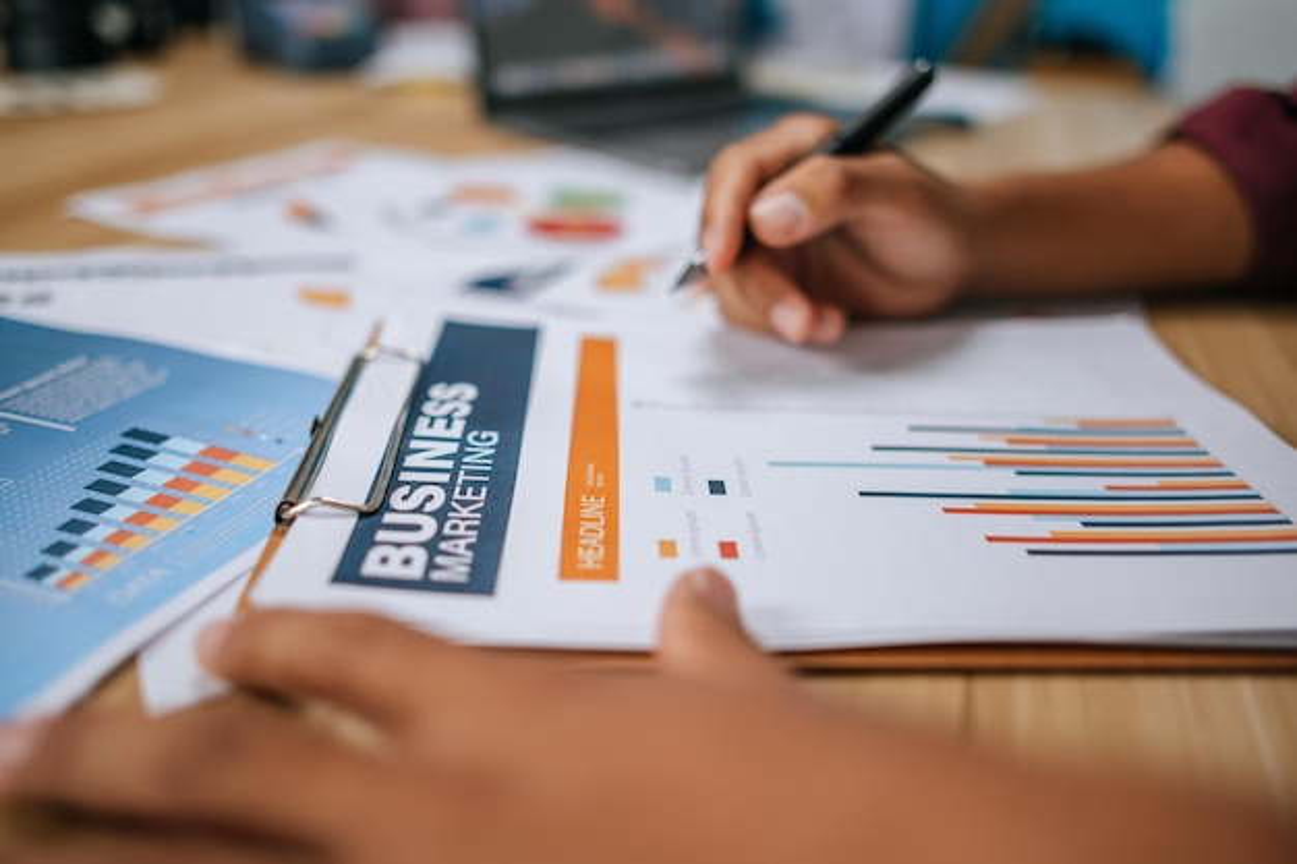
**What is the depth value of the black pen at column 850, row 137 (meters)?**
0.512m.

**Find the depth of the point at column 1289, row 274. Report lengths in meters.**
0.573m.

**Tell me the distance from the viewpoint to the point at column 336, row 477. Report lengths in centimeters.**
39.9cm.

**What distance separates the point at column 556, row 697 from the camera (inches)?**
12.3in.

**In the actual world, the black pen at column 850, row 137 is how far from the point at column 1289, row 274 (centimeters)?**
19.6cm.

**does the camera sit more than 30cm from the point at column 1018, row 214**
Yes.

